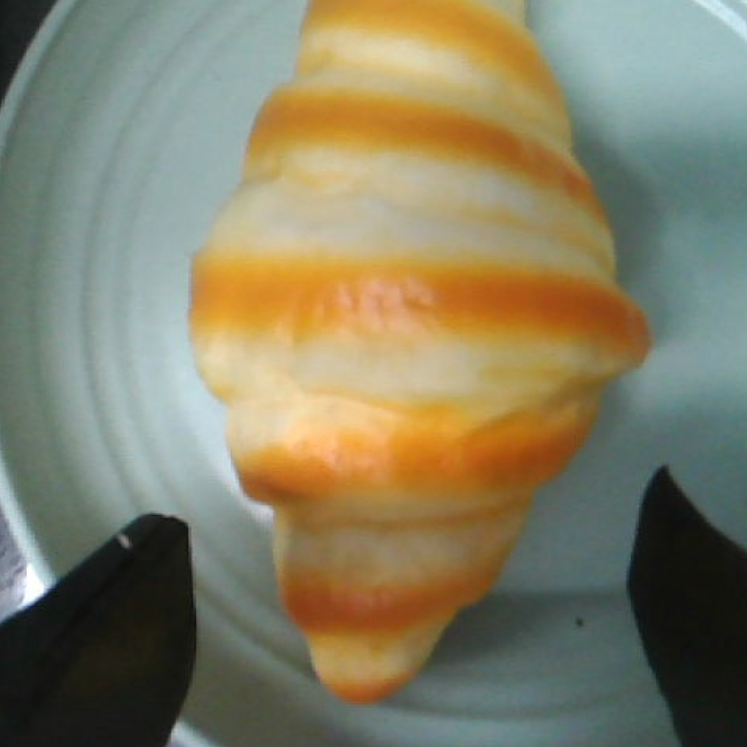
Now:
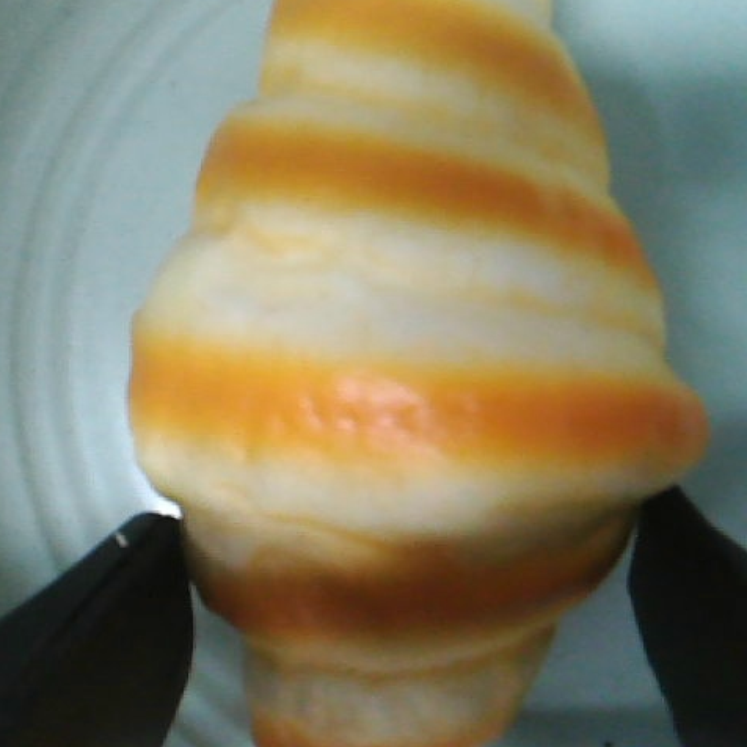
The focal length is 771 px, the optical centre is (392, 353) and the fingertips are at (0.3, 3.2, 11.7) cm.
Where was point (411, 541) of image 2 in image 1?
[419, 402]
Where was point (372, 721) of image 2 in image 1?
[383, 562]
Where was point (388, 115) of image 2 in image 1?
[402, 82]
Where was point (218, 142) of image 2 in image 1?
[265, 111]
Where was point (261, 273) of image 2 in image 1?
[301, 205]
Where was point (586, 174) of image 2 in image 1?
[554, 136]
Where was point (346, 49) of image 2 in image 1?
[368, 34]
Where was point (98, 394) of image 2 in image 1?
[155, 334]
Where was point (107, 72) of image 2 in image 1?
[166, 67]
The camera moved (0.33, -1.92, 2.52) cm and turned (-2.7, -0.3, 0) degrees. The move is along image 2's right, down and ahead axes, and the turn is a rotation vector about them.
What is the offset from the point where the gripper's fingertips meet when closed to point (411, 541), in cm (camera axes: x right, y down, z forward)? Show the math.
In image 1: (419, 402)
Lens distortion: small
Without the rotation = (419, 402) rotated by (2.7, 0.3, 0) degrees = (423, 366)
Parallax in y = 366 - 541 = -175 px
Pixels from centre = 366 - 353 = 13 px
Depth = (focal length * move down - pixels from centre * move ahead) / parallax = (771 * (-1.92) - 13 * 2.52) / (-175) = (-1480.32 - 32.76) / (-175) = -1513.08 / (-175) = 8.6 cm
Right of the camera = (x - centre x) * depth / focal length = (411 - 392) * 8.6 / 771 = 0.2 cm
Down from the camera = (y - centre y) * depth / focal length = (541 - 353) * 8.6 / 771 = 2.1 cm
From the fingertips = (right, down, depth) - fingertips = (0.2, 2.1, 8.6) - (0.3, 3.2, 11.7) = (-0.1, -1.1, -3.1) cm
Would closing now pinch that exact spot? no
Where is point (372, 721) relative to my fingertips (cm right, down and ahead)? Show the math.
In image 1: (383, 562)
Lens distortion: small
Without the rotation = (383, 562) rotated by (2.7, 0.3, 0) degrees = (387, 523)
Parallax in y = 523 - 721 = -198 px
Pixels from centre = 523 - 353 = 170 px
Depth = (focal length * move down - pixels from centre * move ahead) / parallax = (771 * (-1.92) - 170 * 2.52) / (-198) = (-1480.32 - 428.4) / (-198) = -1908.72 / (-198) = 9.6 cm
Right of the camera = (x - centre x) * depth / focal length = (372 - 392) * 9.6 / 771 = -0.2 cm
Down from the camera = (y - centre y) * depth / focal length = (721 - 353) * 9.6 / 771 = 4.6 cm
From the fingertips = (right, down, depth) - fingertips = (-0.2, 4.6, 9.6) - (0.3, 3.2, 11.7) = (-0.5, 1.4, -2.1) cm
Would closing now pinch that exact spot? yes
